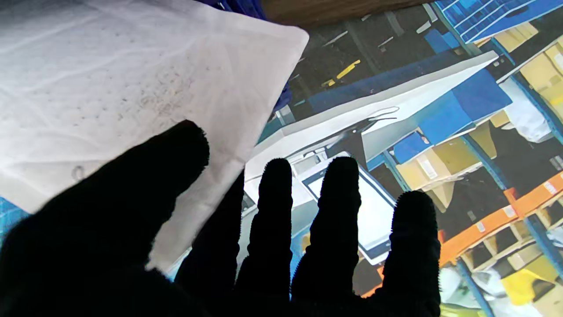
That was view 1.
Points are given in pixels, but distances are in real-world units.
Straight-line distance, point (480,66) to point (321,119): 11.7 inches.
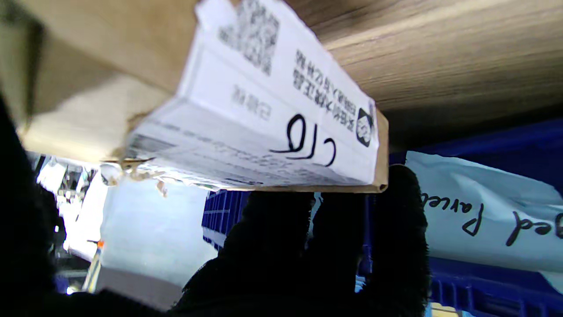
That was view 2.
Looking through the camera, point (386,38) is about 5.1 inches away.
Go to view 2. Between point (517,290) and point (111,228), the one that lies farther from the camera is point (111,228).
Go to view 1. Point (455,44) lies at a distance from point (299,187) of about 15.0 inches.
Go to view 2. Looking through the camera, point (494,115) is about 7.0 inches away.
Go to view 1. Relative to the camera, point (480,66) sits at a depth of 15.8 inches.
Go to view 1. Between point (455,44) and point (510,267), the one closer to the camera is point (510,267).
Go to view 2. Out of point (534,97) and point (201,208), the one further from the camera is point (201,208).
